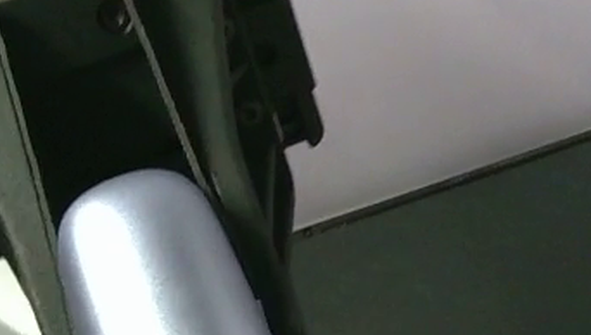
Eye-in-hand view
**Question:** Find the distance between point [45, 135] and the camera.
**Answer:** 17.7 cm.

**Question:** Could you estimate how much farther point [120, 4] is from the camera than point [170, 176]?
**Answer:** 4.0 cm.

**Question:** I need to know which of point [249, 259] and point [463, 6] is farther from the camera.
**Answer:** Point [463, 6].

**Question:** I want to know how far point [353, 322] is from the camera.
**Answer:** 63.7 cm.

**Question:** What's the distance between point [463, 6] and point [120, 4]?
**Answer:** 59.6 cm.

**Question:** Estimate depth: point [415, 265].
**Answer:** 67.3 cm.

